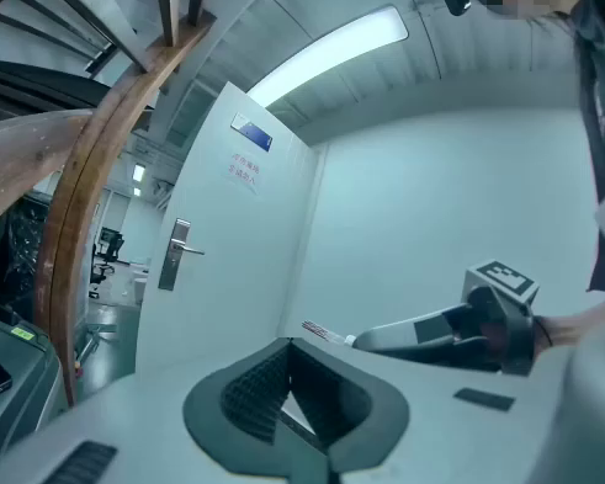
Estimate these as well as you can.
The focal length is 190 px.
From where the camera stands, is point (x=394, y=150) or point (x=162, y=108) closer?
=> Point (x=394, y=150)
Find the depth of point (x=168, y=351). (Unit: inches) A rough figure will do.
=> 29 inches
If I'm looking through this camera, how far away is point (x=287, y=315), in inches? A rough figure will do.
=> 50 inches
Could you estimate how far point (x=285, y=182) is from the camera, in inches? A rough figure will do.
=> 49 inches
